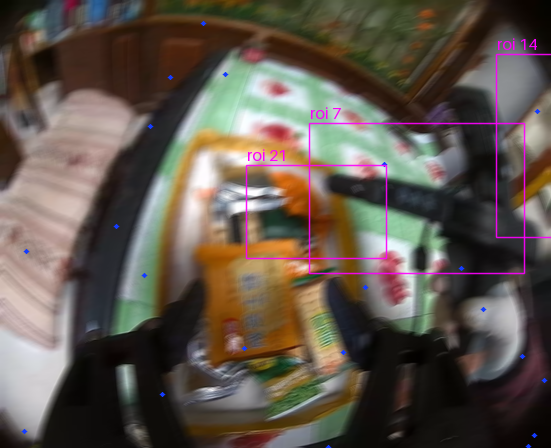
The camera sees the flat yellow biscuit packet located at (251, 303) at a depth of 153 millimeters.
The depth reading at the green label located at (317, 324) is 169 millimeters.
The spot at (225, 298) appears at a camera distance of 147 millimeters.
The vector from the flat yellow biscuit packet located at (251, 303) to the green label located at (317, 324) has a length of 64 millimeters.
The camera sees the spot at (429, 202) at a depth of 84 millimeters.
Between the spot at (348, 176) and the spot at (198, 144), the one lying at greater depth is the spot at (198, 144).
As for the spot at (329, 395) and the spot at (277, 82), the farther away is the spot at (277, 82).
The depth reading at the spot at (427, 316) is 274 millimeters.
